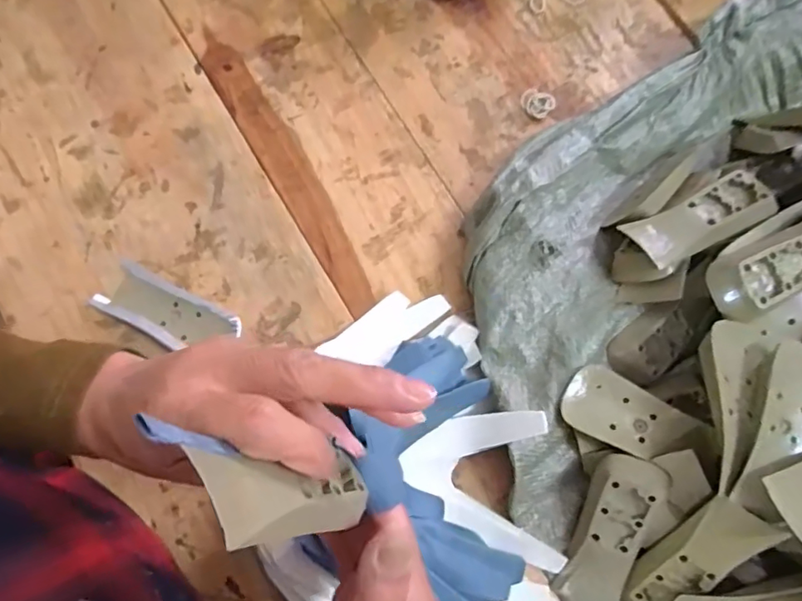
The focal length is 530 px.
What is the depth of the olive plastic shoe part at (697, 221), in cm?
36.6
